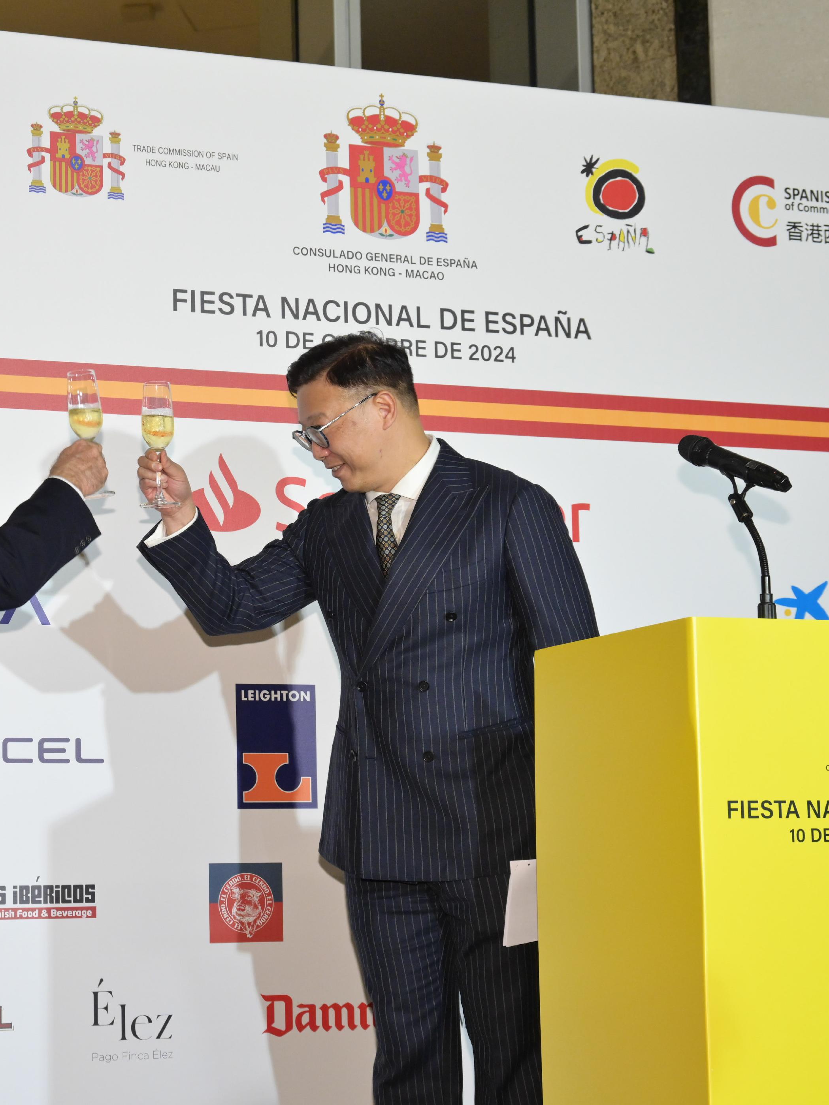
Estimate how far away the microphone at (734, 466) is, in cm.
216.0
